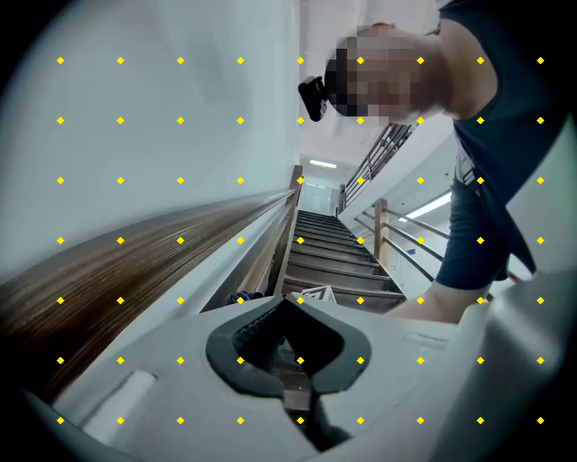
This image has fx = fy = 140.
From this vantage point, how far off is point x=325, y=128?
About 13.5 ft

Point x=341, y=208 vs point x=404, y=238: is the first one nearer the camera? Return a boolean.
False

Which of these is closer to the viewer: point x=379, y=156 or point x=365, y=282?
Point x=365, y=282

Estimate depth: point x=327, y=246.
About 6.1 ft

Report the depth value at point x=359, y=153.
About 13.3 ft

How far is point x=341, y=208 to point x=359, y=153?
About 7.7 ft

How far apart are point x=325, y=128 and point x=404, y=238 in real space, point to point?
About 14.3 ft

